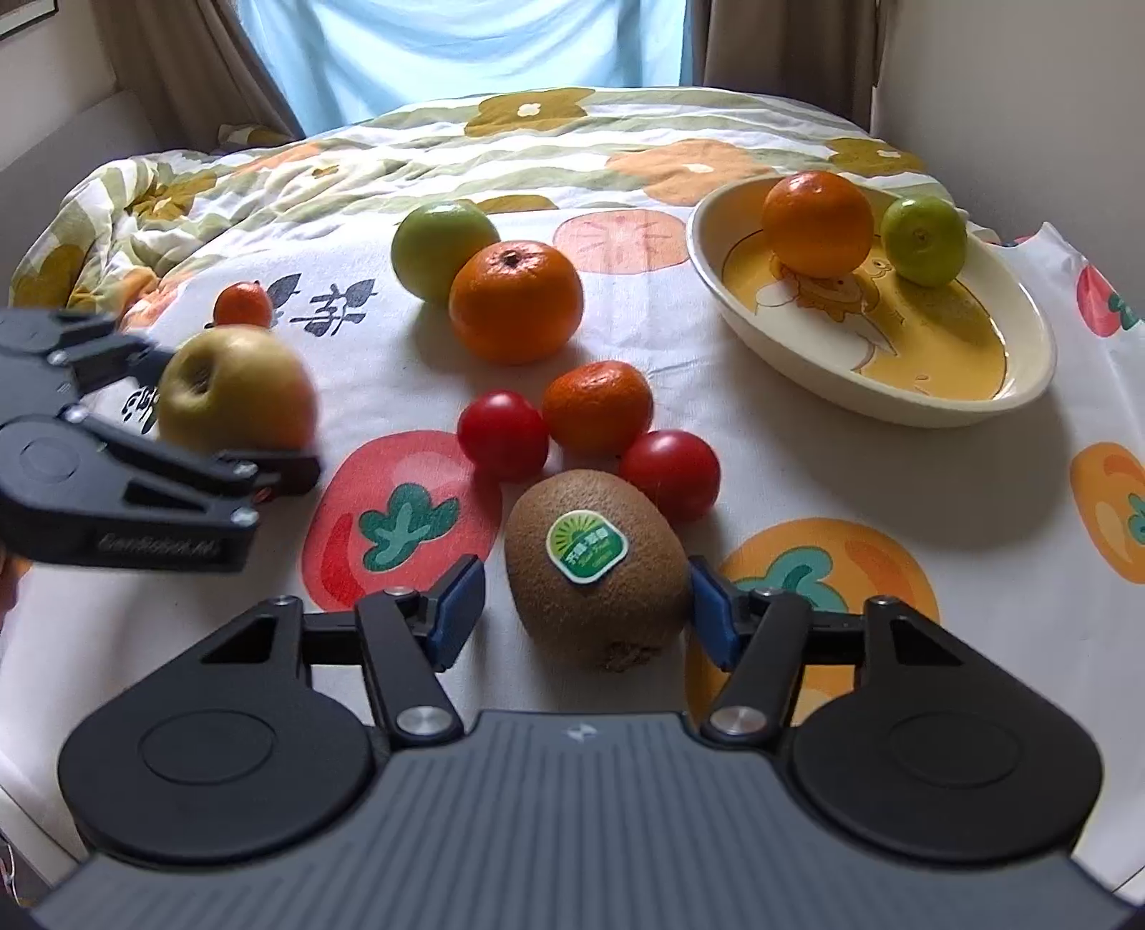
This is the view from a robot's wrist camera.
Sorting objects by depth in ascending order, with depth measured from the camera, which comes first, the brown kiwi at pixel <598, 566> or the green apple at pixel <444, 247>?
the brown kiwi
In a depth image where larger numbers mean farther from the camera, which would have the larger value, the brown kiwi at pixel <598, 566> or the small green fruit at pixel <924, 240>?
the small green fruit
Leave the leftmost of the two items and take the other. Which one gets taken, the tiny mandarin at pixel <244, 304> or the small green fruit at pixel <924, 240>?
the small green fruit
If you scanned the image starting at its left edge, which would you reach last, the small green fruit at pixel <924, 240> or the tiny mandarin at pixel <244, 304>?
the small green fruit
If this photo were mirrored left to right, would the part of the flowered cloth at pixel <824, 465> end up on the left half?
yes
If someone viewed this photo upside down, would the brown kiwi at pixel <598, 566> look lower than the small green fruit at pixel <924, 240> to them?
no
